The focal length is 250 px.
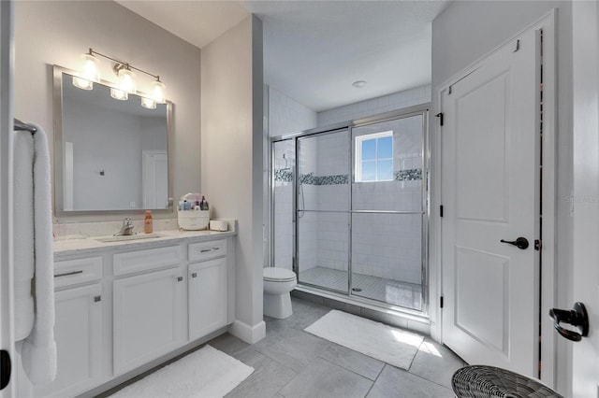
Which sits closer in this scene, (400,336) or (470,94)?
(470,94)

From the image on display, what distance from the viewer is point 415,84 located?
331cm

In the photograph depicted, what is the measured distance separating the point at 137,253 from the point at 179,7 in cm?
193

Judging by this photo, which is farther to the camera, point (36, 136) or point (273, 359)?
point (273, 359)

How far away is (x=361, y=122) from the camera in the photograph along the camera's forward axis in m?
2.81

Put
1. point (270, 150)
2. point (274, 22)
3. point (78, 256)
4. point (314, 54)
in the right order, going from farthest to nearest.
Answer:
point (270, 150) → point (314, 54) → point (274, 22) → point (78, 256)

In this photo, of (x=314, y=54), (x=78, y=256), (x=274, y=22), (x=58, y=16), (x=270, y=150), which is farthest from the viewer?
(x=270, y=150)

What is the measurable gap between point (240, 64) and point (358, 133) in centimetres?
178

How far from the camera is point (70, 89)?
5.82 feet

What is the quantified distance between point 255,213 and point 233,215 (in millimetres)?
249

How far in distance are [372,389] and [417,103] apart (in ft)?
10.7

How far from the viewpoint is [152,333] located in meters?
1.68

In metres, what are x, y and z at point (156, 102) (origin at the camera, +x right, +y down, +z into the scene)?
(-1.25, -0.85, 2.23)

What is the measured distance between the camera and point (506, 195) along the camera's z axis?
4.99ft

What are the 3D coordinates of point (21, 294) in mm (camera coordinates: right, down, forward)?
(-540, 186, 494)

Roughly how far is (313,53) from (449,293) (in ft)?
8.48

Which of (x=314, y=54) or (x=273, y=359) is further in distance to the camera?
(x=314, y=54)

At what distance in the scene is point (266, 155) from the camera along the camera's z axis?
3.40m

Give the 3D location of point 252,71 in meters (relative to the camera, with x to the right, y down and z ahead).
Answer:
(-0.39, -1.05, 2.10)

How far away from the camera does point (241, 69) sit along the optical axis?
7.17 ft

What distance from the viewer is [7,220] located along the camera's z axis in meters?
0.36

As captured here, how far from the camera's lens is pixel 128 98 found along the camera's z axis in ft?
6.79

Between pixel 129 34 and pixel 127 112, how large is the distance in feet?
2.09
